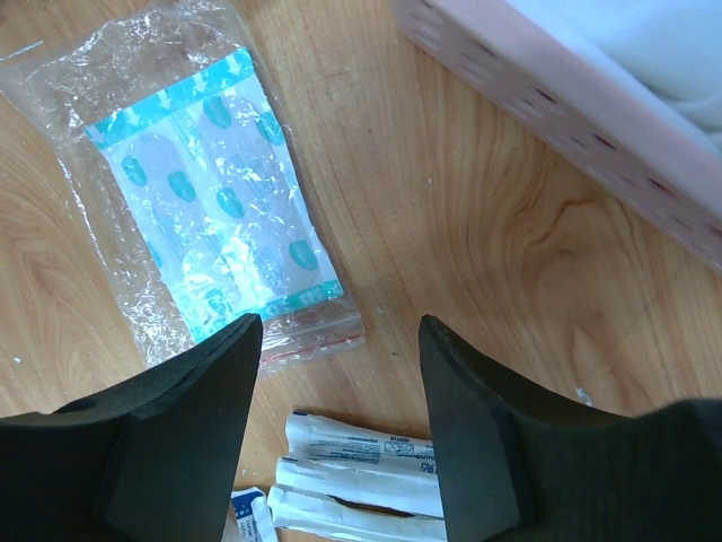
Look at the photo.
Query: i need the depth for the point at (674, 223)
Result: 10.7 cm
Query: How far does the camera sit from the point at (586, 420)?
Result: 6.6 cm
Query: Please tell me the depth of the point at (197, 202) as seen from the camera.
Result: 15.7 cm
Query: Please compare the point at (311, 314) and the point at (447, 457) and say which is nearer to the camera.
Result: The point at (447, 457)
